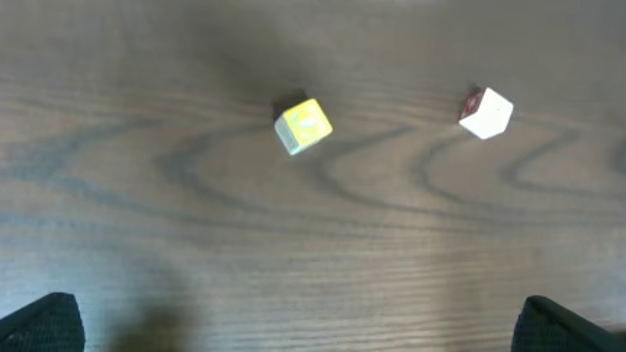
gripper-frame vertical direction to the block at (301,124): Down.
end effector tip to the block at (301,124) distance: 27cm.
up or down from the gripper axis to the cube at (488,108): Down.
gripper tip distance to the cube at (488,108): 37cm.
